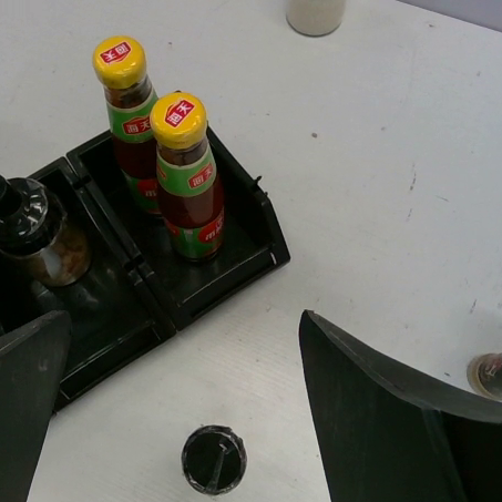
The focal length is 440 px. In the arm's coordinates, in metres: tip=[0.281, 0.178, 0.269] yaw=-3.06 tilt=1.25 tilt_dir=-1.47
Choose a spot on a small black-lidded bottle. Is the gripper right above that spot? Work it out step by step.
Small black-lidded bottle: at (215, 459)
Spot straight below the gripper: (215, 392)
Gap right in the picture ≈ 0.005 m
Gap up in the picture ≈ -0.051 m
Picture right, in the arm's axes = (cos(yaw), sin(yaw)) = (cos(-3.06), sin(-3.06)) = (-0.997, -0.082)
Picture up, in the arm's axes = (-sin(yaw), cos(yaw)) = (0.082, -0.997)
Move = gap right × picture right + gap up × picture up = 0.005 × (-0.997, -0.082) + (-0.051) × (0.082, -0.997) = (-0.009, 0.050) m
Target = tip + move = (0.281, 0.178) + (-0.009, 0.050) = (0.272, 0.228) m
Distance to move = √((-0.009)² + 0.050²) = 0.051 m
Lined up (within 0.02 m)? 0.051 ≥ 0.02, so no
